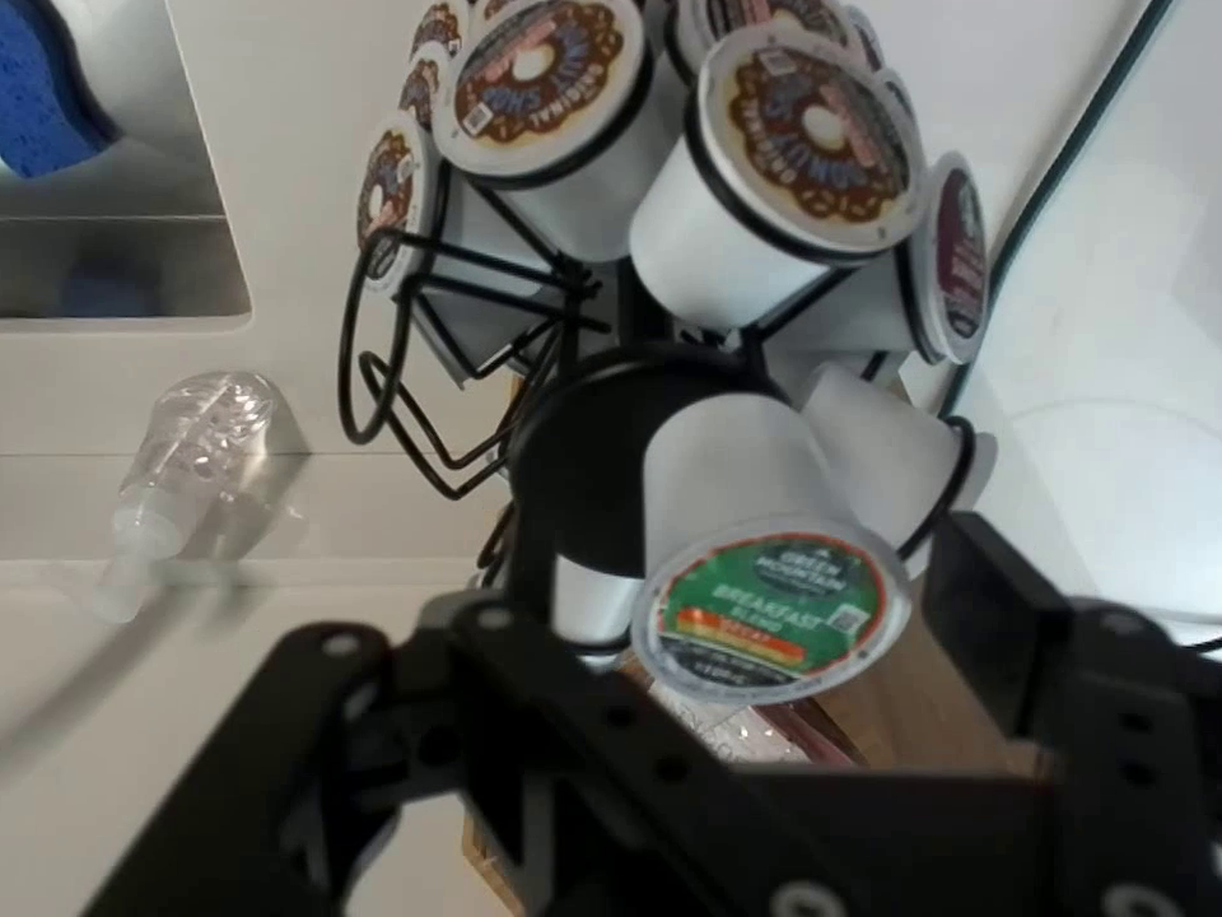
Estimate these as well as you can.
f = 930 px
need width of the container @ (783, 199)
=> About 4.4cm, judging by the image.
